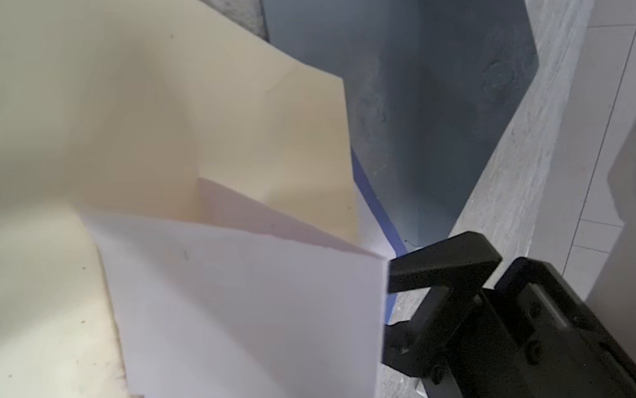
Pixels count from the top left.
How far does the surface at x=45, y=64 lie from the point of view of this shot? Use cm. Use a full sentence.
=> The surface at x=45, y=64 lies at roughly 11cm from the camera.
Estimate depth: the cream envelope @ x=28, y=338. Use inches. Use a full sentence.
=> The range from the camera to the cream envelope @ x=28, y=338 is 4in.
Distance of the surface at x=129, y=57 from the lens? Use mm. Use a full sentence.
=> Measured from the camera, the surface at x=129, y=57 is 123mm away.
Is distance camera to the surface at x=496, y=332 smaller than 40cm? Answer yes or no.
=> Yes.
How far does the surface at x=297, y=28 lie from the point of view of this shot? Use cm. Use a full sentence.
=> Measured from the camera, the surface at x=297, y=28 is 18cm away.
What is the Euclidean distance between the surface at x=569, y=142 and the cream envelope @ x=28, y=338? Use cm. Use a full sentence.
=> The estimated distance from the cream envelope @ x=28, y=338 to the surface at x=569, y=142 is 73cm.
